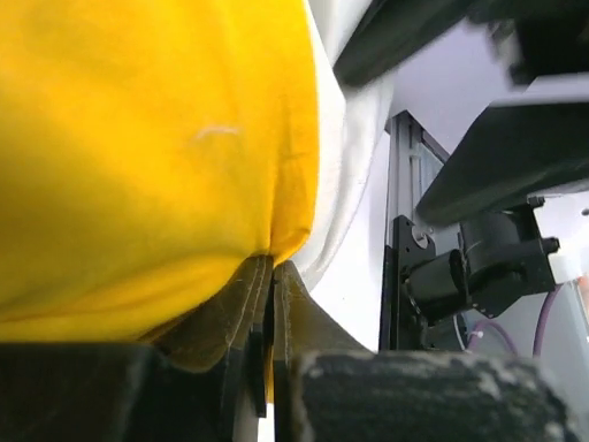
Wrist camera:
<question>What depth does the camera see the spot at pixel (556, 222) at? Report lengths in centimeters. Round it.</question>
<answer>Depth: 38 cm.</answer>
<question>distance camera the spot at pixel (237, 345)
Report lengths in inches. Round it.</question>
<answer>3 in or so.</answer>
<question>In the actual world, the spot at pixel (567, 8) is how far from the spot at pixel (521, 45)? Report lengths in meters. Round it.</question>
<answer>They're about 0.03 m apart.</answer>
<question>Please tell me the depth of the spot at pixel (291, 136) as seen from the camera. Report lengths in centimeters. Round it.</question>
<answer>14 cm, roughly.</answer>
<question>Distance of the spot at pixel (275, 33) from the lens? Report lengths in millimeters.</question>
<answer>That's 132 mm.</answer>
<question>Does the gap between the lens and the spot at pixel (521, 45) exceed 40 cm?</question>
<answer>no</answer>
